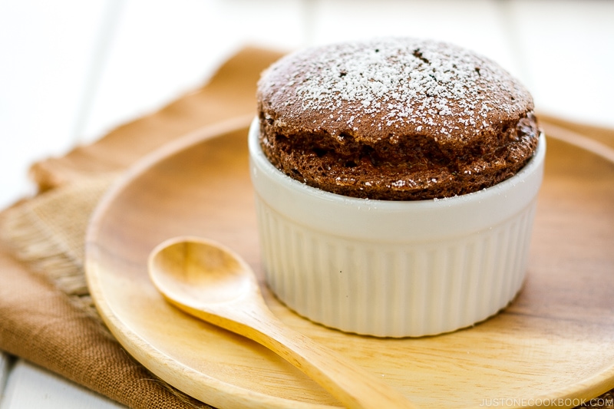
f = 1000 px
What's the camera's distance to the risen souffle dome? Tell me briefly. Roughly 0.300 m from the viewpoint.
What's the distance from my viewpoint to the white ramekin? Tell me briefly. Roughly 0.308 m from the viewpoint.
Estimate the true distance between the risen souffle dome @ [395, 119] and the white ramekin @ [394, 252]. Answer in a sentence. My estimate is 0.041 m.
How far away from the viewer does point [386, 167] sit? Answer in a sentence. That's 0.302 m.
Tell me the distance between point [363, 350] and point [385, 121]. Tell me briefly. Best guess: 0.075 m.
